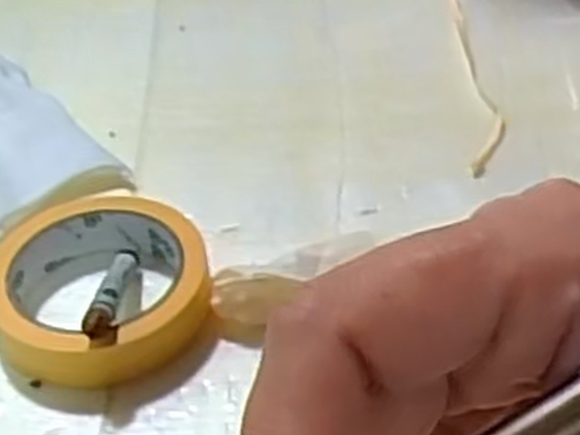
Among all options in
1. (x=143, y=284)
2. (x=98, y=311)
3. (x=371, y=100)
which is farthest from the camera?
(x=371, y=100)

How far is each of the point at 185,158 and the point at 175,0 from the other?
0.587 feet

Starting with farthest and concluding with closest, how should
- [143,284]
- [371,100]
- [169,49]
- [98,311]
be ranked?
[169,49]
[371,100]
[143,284]
[98,311]

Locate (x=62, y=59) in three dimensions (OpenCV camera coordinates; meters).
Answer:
(-0.139, -0.096, 0.641)

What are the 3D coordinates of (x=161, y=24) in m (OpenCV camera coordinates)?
(-0.084, -0.127, 0.686)

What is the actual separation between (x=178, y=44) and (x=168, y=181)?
14.4 cm

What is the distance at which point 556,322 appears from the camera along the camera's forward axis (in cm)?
14.6

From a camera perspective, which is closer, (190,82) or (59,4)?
(190,82)

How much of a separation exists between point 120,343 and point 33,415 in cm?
4.9

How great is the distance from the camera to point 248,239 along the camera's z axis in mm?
528

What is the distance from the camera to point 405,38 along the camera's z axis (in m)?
0.662

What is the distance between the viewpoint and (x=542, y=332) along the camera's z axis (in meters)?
0.146

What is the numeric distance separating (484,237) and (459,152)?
426 millimetres

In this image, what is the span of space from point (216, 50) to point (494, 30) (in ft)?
0.577

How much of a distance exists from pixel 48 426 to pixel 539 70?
35.4 cm

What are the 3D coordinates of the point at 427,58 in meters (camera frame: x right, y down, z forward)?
(0.084, -0.097, 0.637)

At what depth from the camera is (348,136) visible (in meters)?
0.577

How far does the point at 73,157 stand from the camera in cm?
56.7

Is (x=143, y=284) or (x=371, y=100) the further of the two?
(x=371, y=100)

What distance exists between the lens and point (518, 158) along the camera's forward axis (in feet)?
1.831

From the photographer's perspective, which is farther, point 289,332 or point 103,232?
point 103,232

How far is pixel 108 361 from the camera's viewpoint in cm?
44.7

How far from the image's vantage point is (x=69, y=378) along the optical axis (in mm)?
459
